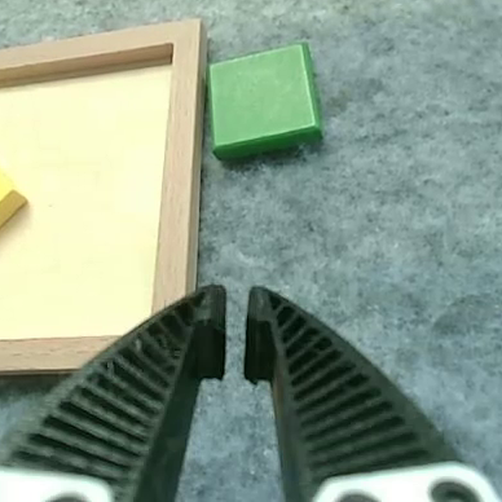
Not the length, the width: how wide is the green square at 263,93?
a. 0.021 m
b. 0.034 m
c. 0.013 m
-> b
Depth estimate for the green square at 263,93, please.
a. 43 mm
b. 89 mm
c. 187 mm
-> c
